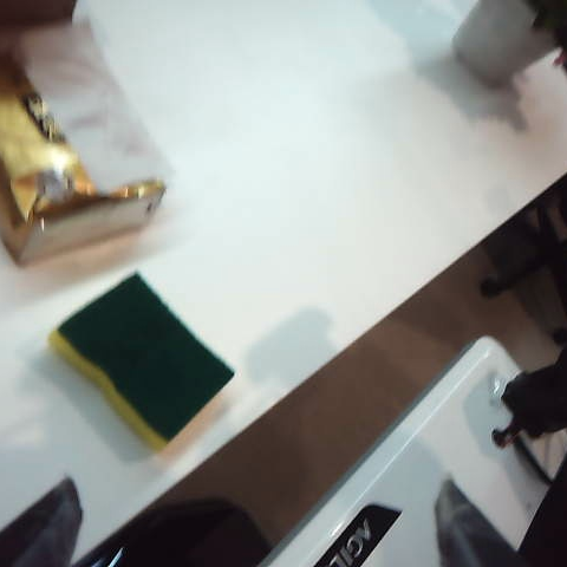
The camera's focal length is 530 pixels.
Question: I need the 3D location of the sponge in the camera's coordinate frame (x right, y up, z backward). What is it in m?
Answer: -0.119, -0.037, -0.347

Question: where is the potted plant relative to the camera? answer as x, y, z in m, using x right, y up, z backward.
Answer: 0.298, 0.379, -0.821

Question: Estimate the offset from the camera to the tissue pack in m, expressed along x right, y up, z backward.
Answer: -0.167, 0.058, -0.329

